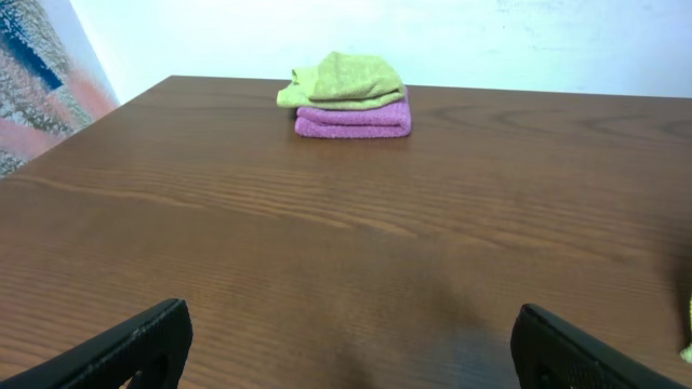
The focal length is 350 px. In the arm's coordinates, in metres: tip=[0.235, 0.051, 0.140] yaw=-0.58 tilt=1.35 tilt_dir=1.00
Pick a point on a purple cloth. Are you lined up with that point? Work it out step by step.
Purple cloth: at (383, 122)
Spot straight below the gripper: below the image
Gap right in the image ≈ 0.037 m
Gap up in the image ≈ 0.348 m
Image right, in the arm's axes = (cos(yaw), sin(yaw)) = (cos(-0.58), sin(-0.58)) = (0.836, -0.548)
Image up, in the arm's axes = (-sin(yaw), cos(yaw)) = (0.548, 0.836)
Move = gap right · image right + gap up · image up = 0.037 · (0.836, -0.548) + 0.348 · (0.548, 0.836) = (0.222, 0.271) m
Target = tip + move = (0.235, 0.051) + (0.222, 0.271) = (0.457, 0.322) m
Length of the move = √(0.222² + 0.271²) = 0.350 m
Lined up (within 0.02 m)? 0.350 ≥ 0.02, so no
